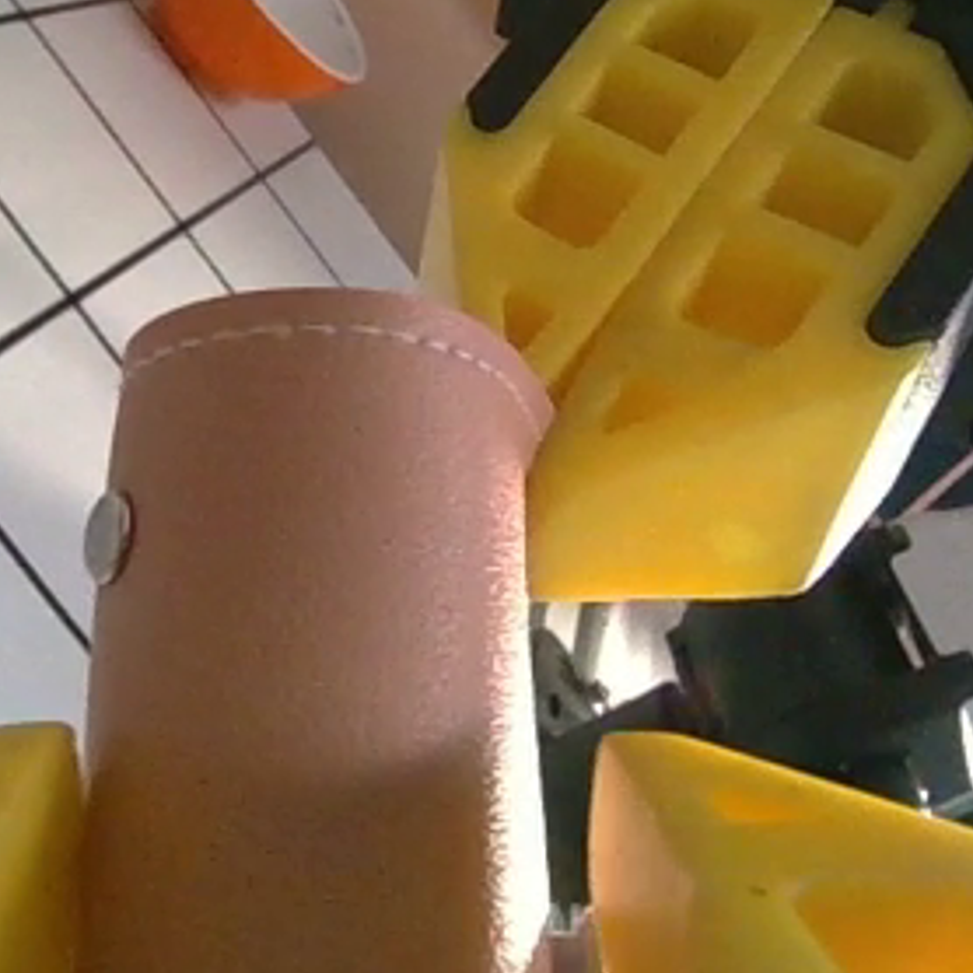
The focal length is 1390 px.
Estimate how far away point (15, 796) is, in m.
0.080
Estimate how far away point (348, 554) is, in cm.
8.8
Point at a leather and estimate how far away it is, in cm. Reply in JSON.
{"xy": [309, 848], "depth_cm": 7.9}
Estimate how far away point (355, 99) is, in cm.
73.9
